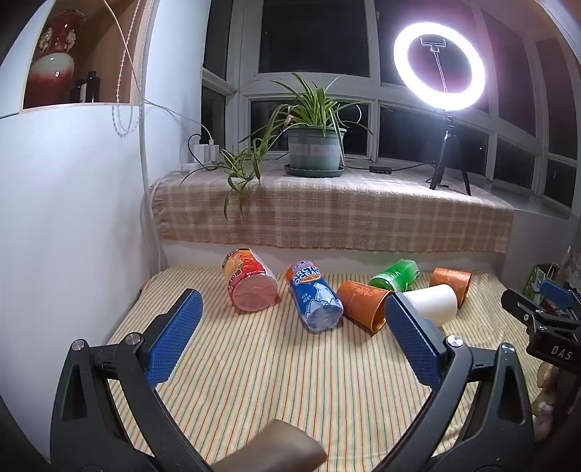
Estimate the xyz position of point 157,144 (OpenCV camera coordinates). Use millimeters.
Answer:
(-330, -210, 451)

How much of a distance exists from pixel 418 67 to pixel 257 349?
683 mm

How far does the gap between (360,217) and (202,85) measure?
70.6cm

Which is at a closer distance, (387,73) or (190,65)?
(190,65)

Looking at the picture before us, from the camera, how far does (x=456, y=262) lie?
0.448 meters

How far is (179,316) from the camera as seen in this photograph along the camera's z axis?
79mm

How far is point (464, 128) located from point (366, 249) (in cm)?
114.8

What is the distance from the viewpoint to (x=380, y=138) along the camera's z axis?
1.014 meters

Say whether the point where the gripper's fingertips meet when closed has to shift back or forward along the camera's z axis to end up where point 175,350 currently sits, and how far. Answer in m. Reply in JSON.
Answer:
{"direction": "back", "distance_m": 0.059}

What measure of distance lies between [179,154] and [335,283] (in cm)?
53.7

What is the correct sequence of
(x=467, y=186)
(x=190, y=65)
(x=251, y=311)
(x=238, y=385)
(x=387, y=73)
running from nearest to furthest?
1. (x=238, y=385)
2. (x=251, y=311)
3. (x=467, y=186)
4. (x=190, y=65)
5. (x=387, y=73)

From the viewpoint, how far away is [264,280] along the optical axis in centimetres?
35.2

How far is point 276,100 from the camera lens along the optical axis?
1.005 m

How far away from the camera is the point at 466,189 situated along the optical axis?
0.430 meters

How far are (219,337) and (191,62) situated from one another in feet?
2.445

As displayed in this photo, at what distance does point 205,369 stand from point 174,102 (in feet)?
2.057

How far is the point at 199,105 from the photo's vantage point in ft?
2.042

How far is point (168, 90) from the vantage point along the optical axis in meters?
0.441

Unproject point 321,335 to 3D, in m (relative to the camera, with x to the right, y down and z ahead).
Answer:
(0.047, 0.163, 0.317)

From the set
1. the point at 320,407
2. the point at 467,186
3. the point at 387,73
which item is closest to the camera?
the point at 320,407

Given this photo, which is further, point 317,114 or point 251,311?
point 317,114

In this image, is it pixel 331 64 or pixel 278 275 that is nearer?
pixel 278 275

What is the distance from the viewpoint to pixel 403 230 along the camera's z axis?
1.405 feet

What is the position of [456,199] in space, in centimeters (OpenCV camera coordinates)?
(36.7, -6.9, 39.4)

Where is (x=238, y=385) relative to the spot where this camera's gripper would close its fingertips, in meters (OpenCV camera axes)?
(-0.067, 0.163, 0.099)

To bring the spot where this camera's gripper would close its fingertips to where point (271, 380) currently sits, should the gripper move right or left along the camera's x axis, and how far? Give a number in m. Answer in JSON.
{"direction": "left", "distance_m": 0.025}

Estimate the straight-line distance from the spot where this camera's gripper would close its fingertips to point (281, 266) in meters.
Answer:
0.353
